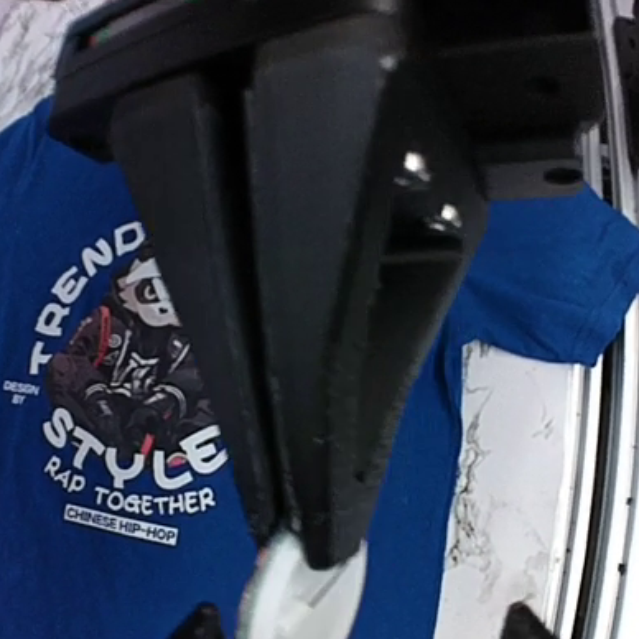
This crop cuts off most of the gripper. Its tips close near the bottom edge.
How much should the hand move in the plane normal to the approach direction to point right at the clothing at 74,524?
left by 8.4 inches / down by 7.4 inches
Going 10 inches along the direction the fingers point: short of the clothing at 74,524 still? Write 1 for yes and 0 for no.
0
